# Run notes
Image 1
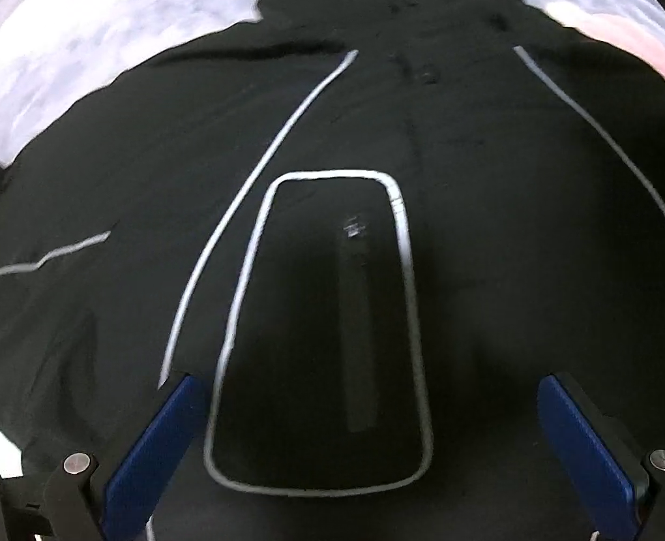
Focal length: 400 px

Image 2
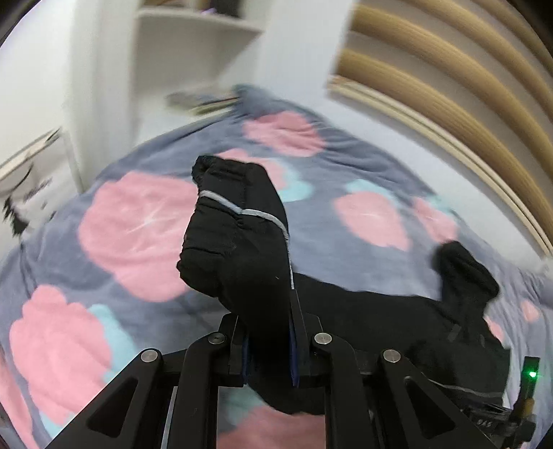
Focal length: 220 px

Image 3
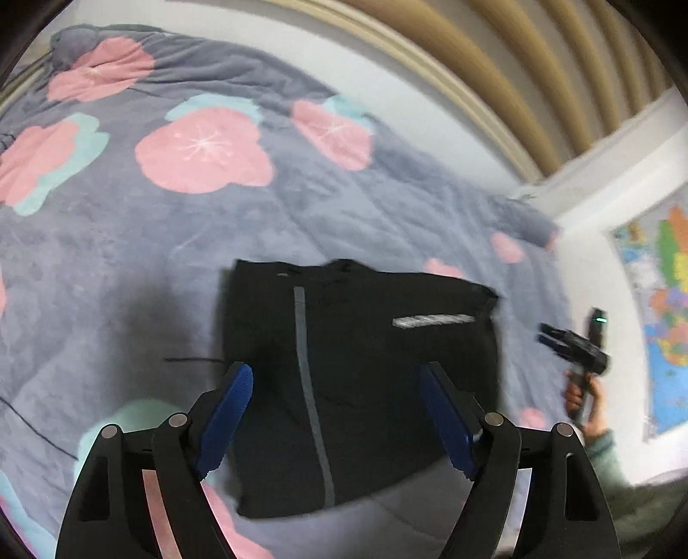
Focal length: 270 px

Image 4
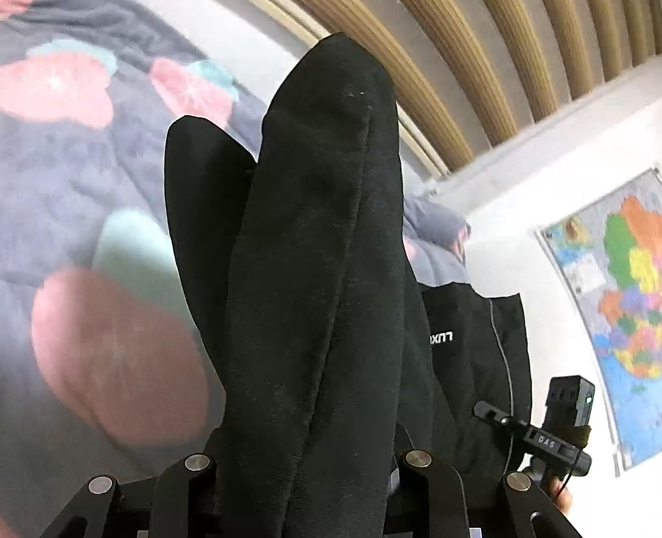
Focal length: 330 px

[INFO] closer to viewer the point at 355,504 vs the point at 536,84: The point at 355,504.
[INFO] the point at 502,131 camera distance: 39in.
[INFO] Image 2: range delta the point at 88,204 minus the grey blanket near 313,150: -16in.
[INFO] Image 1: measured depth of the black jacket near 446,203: 8in.
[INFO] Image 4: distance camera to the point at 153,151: 18in.
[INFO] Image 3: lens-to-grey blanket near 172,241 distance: 11in.
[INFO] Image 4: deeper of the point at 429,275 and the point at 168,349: The point at 429,275.
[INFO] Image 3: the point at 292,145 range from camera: 18in.
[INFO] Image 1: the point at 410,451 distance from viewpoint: 7in.
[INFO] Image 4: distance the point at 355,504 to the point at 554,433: 16in.
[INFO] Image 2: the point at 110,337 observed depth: 8in.
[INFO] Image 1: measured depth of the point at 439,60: 9in.
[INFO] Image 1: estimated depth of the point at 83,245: 8in.
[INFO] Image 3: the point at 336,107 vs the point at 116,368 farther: The point at 336,107.
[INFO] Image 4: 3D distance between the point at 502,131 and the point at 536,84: 9in.
